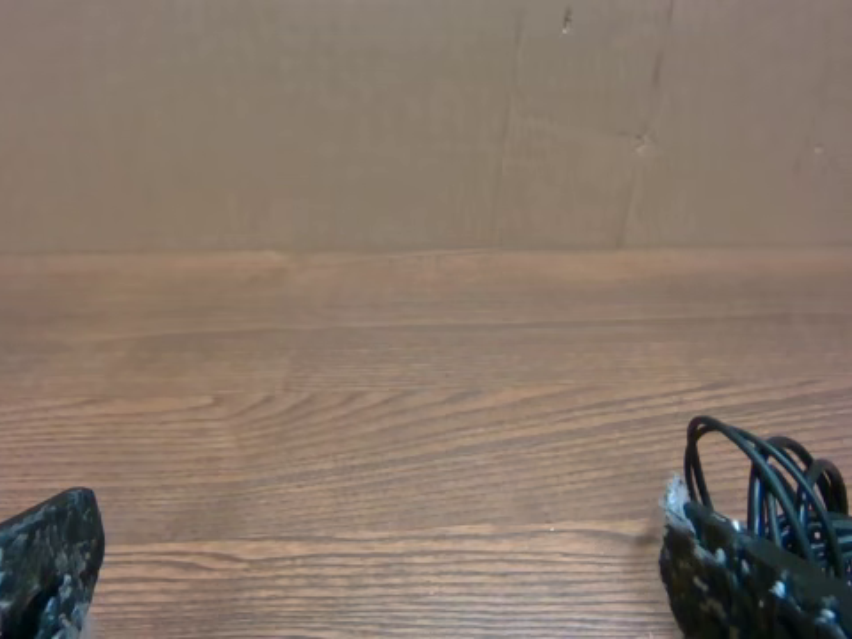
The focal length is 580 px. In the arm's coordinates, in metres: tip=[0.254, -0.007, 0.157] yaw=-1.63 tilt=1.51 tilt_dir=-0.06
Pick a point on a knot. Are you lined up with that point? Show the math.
Knot: pixel (787, 489)
Going straight down, the gripper lands: below the picture
Offset right in the picture ≈ 0.162 m
Offset up in the picture ≈ 0.100 m
Picture right, in the arm's axes = (cos(yaw), sin(yaw)) = (cos(-1.63), sin(-1.63)) = (-0.059, -0.998)
Picture up, in the arm's axes = (-sin(yaw), cos(yaw)) = (0.998, -0.059)
Move = offset right × picture right + offset up × picture up = 0.162 × (-0.059, -0.998) + 0.100 × (0.998, -0.059) = (0.090, -0.168) m
New position = tip + move = (0.254, -0.007) + (0.090, -0.168) = (0.344, -0.175) m
Length of the move = √(0.090² + (-0.168)²) = 0.191 m
Lined up (within 0.02 m)? 0.191 ≥ 0.02, so no
